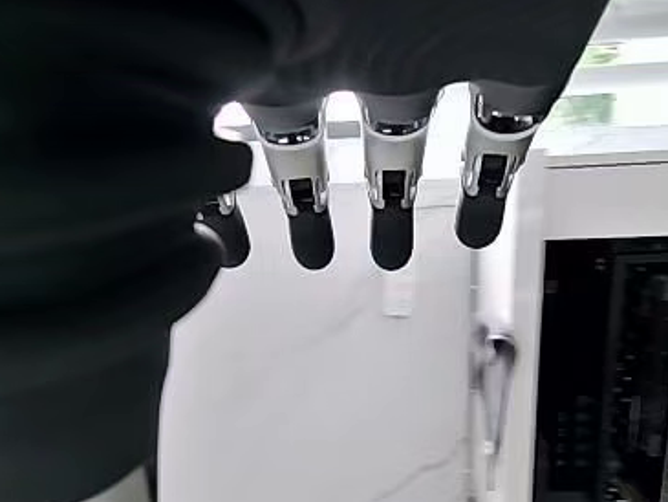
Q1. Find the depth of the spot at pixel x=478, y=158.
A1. About 156 millimetres from the camera.

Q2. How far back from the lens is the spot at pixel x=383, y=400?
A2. Roughly 1017 millimetres.

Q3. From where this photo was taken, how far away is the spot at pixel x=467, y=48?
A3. Estimated at 82 millimetres.

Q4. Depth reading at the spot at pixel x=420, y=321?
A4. About 997 millimetres from the camera.

